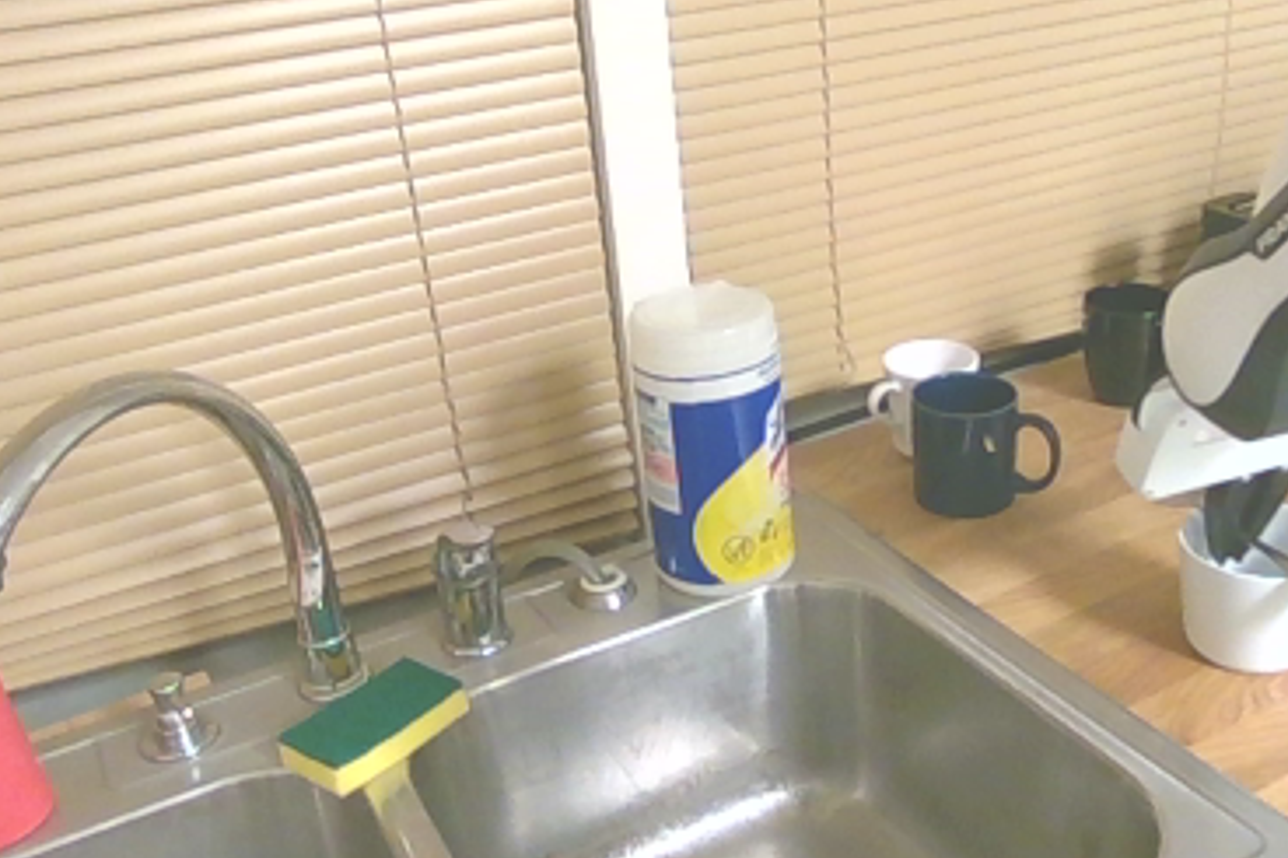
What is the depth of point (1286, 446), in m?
0.852
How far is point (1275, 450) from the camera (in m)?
0.850
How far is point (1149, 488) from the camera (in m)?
0.836
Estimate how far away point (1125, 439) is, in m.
0.837
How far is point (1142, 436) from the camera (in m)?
0.820
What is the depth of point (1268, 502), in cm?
89.6
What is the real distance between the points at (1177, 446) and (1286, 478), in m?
0.114
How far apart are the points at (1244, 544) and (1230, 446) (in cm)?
12.1
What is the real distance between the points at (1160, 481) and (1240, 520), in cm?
10.0
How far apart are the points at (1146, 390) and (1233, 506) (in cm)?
13.8
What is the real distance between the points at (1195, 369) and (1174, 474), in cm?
17.8
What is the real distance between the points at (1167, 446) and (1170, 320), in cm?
14.4
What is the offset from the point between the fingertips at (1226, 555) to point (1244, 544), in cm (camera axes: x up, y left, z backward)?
0.9, -0.7, 1.5
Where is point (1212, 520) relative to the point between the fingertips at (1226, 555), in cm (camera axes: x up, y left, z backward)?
2.6, 1.7, 2.4
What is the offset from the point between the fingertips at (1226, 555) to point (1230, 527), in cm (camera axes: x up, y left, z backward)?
2.3, 1.1, 3.9
